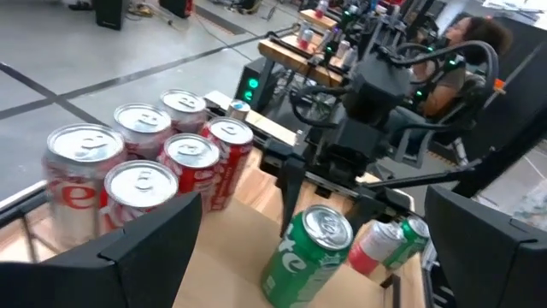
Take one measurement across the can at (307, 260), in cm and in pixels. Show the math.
Actual span: about 6.2 cm
Endpoints: (278, 244), (333, 274)
Span in pixels = sqrt((333 - 278)^2 + (274 - 244)^2) = 63 px
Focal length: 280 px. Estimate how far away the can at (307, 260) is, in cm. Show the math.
Distance = focal length * actual span / span in pixels = 280 * 6.2 / 63 = 27.6 cm
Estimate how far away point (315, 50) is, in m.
1.869
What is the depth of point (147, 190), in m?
0.230
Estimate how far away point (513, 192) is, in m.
3.446
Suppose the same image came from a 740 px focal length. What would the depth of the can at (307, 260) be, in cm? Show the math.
Distance = focal length * actual span / span in pixels = 740 * 6.2 / 63 = 72.8 cm
